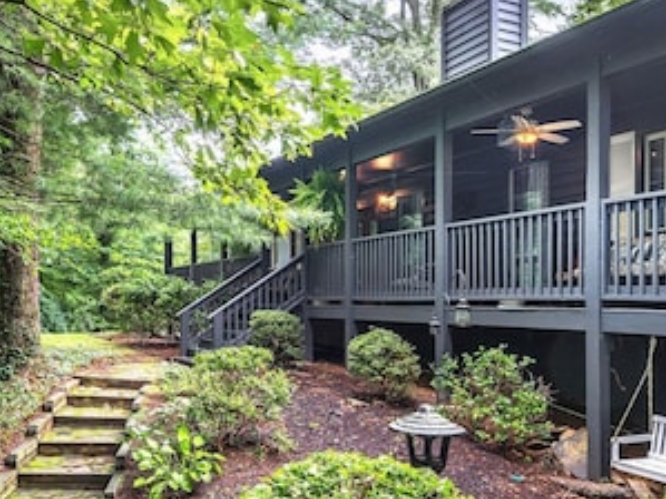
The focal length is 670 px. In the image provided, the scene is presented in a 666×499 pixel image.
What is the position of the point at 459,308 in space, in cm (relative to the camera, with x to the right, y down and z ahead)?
(165, 84, 914)

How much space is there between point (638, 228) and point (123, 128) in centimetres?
637

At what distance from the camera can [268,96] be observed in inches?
113

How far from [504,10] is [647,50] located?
505cm

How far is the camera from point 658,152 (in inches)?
377

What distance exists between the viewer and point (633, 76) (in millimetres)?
8604

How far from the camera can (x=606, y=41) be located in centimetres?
757

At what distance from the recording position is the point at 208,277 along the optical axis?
17561mm

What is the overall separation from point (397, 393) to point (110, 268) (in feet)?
45.6

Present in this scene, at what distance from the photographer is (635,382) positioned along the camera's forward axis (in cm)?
854

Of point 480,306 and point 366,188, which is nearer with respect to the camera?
point 480,306

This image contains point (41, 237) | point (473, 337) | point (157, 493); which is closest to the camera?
point (157, 493)

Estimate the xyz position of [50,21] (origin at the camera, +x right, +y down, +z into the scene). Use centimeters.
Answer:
(-114, -89, 277)

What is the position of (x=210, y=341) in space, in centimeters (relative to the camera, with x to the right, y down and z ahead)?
(-209, 159, 1116)

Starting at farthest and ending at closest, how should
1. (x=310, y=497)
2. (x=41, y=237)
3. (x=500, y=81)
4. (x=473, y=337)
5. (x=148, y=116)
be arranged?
(x=473, y=337), (x=500, y=81), (x=41, y=237), (x=148, y=116), (x=310, y=497)

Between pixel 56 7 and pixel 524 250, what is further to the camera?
pixel 524 250

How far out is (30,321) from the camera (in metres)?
8.74

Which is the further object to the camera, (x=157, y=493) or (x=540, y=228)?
(x=540, y=228)

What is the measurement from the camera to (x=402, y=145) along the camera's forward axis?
1108 centimetres

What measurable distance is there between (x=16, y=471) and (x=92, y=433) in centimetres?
115

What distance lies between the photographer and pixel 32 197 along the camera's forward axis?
7.01 m

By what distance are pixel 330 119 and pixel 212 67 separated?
0.52 m

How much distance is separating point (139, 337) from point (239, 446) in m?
9.08
